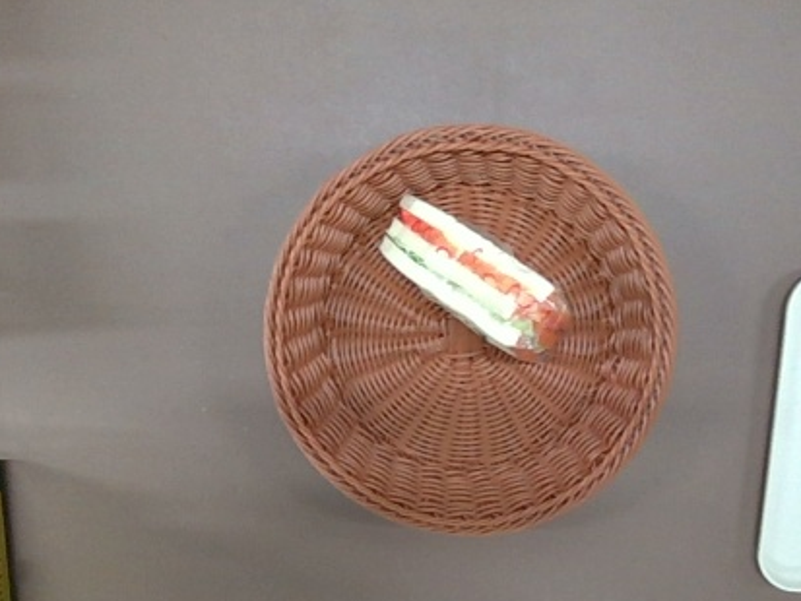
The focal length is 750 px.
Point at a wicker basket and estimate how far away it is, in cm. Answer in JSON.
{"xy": [448, 435], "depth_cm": 59.5}
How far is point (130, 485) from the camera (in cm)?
62.7
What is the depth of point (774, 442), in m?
0.599
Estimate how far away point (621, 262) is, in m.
0.538
